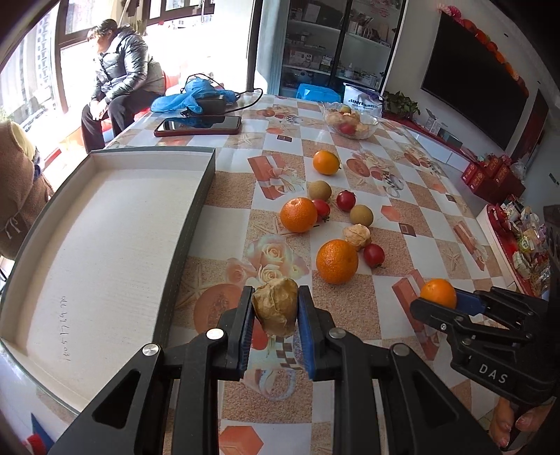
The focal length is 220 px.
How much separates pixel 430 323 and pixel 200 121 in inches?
17.52

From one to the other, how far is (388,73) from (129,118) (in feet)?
6.47

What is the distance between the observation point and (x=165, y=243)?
18.5 centimetres

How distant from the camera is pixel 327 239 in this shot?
0.708 feet

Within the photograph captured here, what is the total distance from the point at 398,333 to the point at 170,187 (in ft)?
0.95

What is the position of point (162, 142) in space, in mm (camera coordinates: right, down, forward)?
(-193, -165, 305)

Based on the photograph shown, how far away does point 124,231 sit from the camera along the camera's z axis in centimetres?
18.5

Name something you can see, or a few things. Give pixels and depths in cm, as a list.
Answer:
- phone (197, 126): 33.2 cm
- blue bag (196, 96): 35.4 cm
- papery brown husk fruit (276, 309): 10.2 cm
- tray (105, 245): 17.0 cm

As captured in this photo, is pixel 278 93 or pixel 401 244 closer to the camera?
pixel 401 244

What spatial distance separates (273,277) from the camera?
0.18 meters

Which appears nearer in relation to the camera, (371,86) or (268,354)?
(268,354)

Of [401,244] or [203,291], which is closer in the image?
[203,291]

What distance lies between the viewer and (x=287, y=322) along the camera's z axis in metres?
0.11

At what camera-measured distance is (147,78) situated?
2.835 ft

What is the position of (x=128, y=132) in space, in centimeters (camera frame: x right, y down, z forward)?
(-29.0, -21.1, 31.7)

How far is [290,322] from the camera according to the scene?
0.351 ft

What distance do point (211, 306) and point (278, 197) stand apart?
143 mm

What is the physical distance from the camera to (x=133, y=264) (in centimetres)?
16.5
